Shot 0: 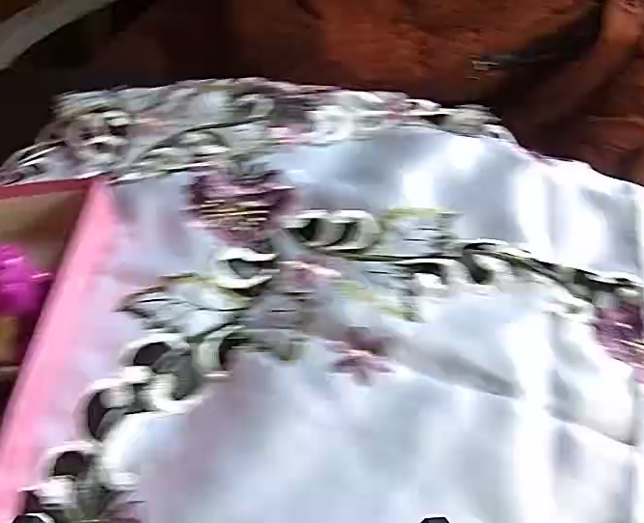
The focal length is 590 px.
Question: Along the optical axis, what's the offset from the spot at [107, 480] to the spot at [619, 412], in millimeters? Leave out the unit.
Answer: 33

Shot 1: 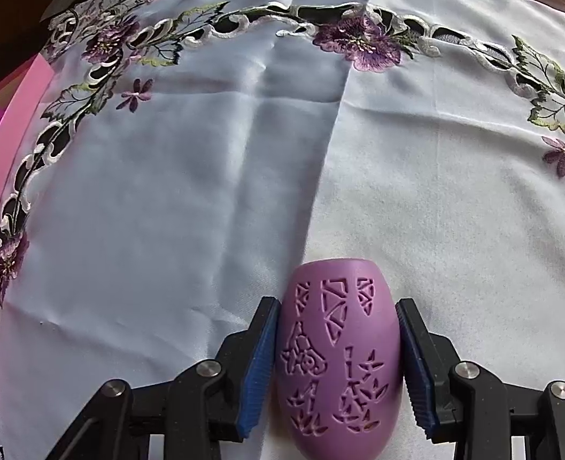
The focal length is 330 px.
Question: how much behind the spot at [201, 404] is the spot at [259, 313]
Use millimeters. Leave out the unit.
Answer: 40

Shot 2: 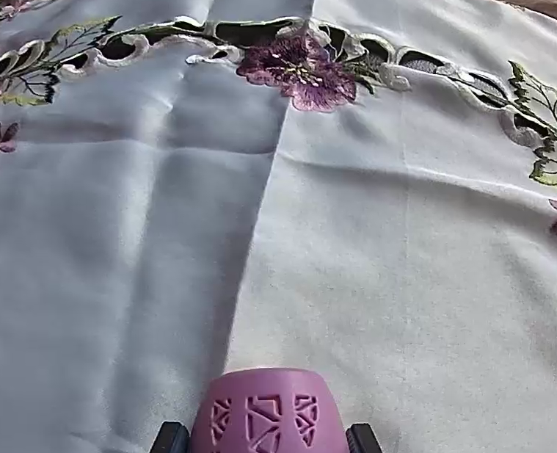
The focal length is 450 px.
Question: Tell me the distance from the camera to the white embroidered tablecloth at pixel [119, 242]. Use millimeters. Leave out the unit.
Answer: 153

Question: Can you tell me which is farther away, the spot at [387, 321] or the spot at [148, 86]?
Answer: spot at [148, 86]

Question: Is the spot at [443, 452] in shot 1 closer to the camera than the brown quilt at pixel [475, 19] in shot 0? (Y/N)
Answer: Y

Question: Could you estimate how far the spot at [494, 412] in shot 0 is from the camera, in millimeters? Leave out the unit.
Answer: 234

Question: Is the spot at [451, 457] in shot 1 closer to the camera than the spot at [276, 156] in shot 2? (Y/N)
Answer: Y

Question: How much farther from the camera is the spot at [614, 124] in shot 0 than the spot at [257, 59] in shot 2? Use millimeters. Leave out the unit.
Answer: 307

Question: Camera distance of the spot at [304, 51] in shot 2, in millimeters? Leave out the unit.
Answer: 217

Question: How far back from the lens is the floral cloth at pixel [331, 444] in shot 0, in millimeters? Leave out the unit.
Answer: 219

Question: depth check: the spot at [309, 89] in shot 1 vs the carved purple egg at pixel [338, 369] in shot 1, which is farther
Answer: spot at [309, 89] in shot 1

